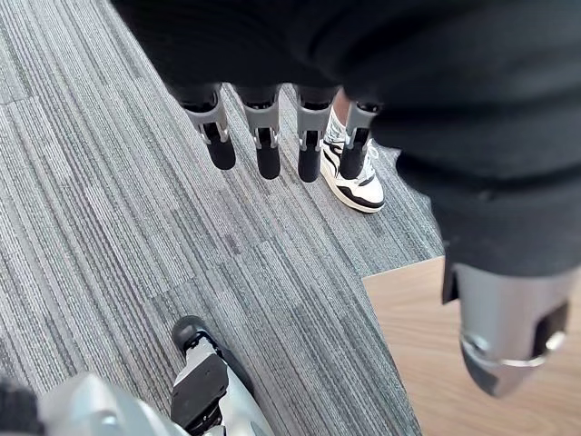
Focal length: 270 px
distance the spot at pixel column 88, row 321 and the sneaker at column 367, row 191 Somewhere around 60 cm.
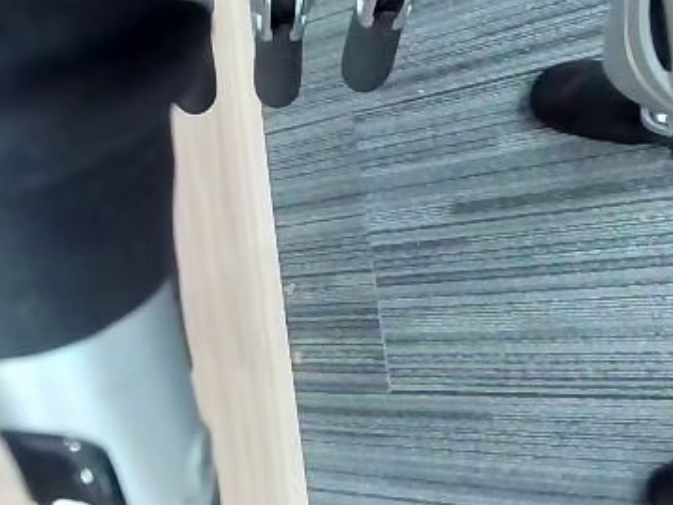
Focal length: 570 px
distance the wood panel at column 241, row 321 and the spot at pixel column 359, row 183 Somewhere around 21 cm.
